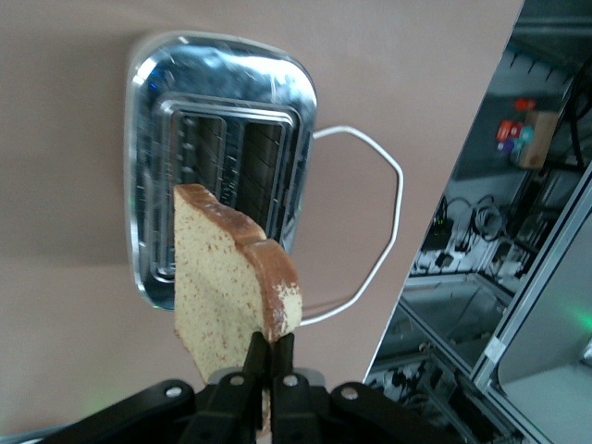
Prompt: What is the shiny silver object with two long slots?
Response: A toaster

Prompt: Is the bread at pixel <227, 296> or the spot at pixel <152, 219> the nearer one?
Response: The bread at pixel <227, 296>.

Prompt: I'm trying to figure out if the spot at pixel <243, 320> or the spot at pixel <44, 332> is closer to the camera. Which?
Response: The spot at pixel <243, 320>.

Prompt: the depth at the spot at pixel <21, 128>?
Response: 374 mm.

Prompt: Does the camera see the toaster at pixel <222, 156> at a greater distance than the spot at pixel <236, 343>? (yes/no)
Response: Yes.

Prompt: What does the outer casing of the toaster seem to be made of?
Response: It seems to be made of shiny metal.

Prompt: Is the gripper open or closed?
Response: The gripper is closed on a slice of bread.

